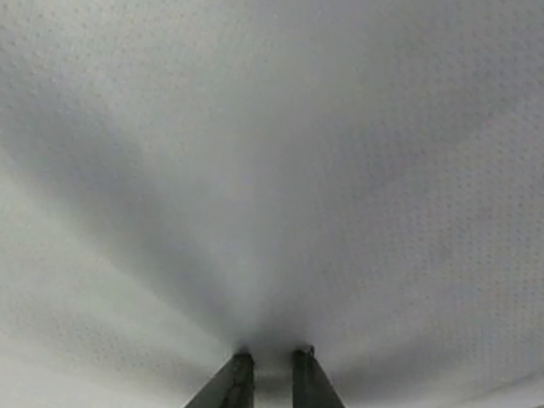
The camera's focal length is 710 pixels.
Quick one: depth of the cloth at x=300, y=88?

0.096 m

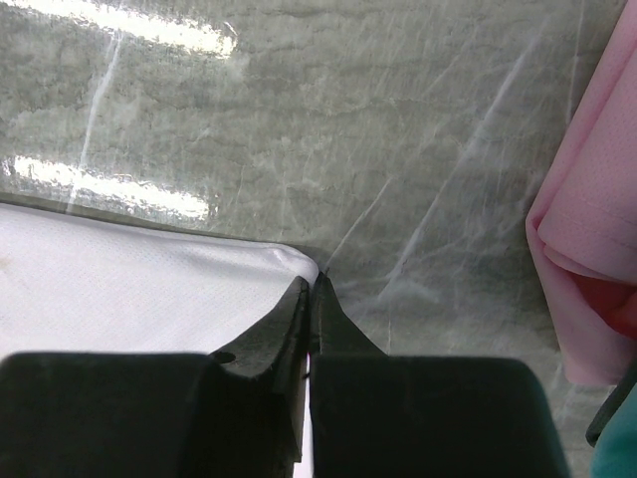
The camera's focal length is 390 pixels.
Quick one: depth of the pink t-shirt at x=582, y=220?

0.111 m

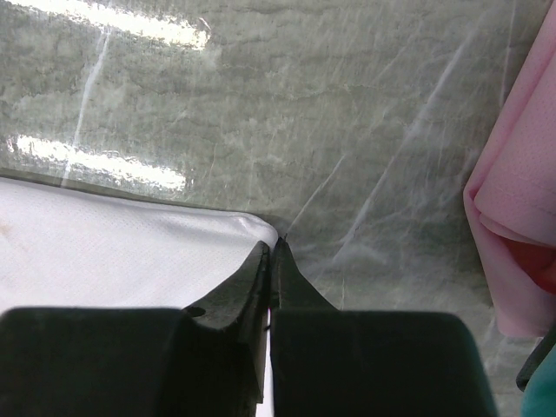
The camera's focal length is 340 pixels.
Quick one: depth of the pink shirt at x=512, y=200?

0.111 m

